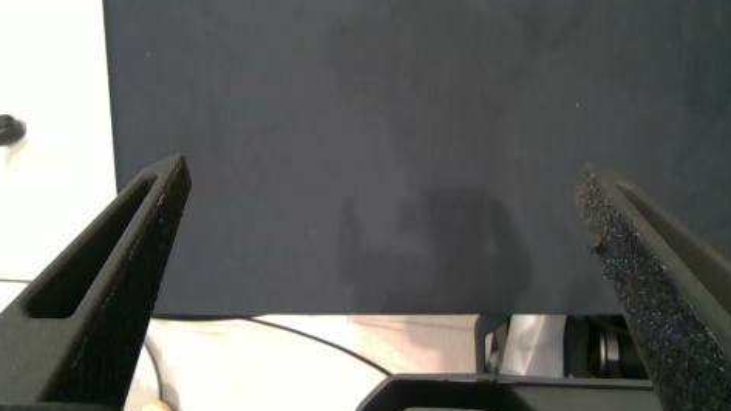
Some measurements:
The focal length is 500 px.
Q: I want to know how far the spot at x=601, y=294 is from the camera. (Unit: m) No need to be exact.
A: I'd say 0.34 meters.
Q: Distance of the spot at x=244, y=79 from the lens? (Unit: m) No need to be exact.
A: About 0.37 meters.
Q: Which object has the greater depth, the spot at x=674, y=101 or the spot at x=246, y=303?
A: The spot at x=246, y=303 is the more distant one.
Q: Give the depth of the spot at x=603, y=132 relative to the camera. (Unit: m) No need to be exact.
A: About 0.34 meters.
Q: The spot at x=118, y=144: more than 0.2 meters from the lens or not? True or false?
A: True
